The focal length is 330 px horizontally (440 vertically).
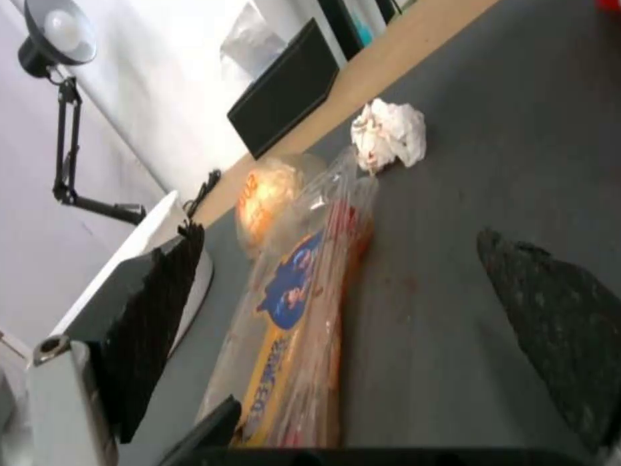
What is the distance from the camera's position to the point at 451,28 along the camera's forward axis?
1.262 feet

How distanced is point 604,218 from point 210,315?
345mm

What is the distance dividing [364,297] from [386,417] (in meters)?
0.07

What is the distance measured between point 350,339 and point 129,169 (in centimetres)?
98.2

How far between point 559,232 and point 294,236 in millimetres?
164

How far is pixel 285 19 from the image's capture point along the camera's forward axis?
77.4 centimetres

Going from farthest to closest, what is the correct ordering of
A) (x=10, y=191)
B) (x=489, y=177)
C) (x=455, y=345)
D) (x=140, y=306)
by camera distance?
(x=10, y=191), (x=489, y=177), (x=455, y=345), (x=140, y=306)

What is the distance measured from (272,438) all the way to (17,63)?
1202mm

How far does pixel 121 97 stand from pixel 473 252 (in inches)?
38.97

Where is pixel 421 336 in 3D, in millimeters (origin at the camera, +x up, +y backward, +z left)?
(-40, -165, -56)

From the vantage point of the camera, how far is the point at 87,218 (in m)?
1.12

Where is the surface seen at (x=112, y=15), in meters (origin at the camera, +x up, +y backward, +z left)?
(0.396, -0.783, 0.479)

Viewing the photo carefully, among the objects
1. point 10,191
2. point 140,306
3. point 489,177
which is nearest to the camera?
point 140,306

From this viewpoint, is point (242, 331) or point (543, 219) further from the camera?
point (242, 331)

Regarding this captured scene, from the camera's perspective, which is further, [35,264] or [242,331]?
[35,264]

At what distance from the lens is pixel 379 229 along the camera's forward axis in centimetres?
24.3

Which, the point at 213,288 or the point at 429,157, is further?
the point at 213,288

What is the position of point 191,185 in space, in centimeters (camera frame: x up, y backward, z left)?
(10.7, -98.7, 36.0)

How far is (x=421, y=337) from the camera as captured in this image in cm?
16.4

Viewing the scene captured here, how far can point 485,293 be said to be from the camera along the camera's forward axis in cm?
15.4

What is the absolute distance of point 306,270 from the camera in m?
0.21

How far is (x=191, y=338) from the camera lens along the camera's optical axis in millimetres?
372

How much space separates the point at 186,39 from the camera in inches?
30.04
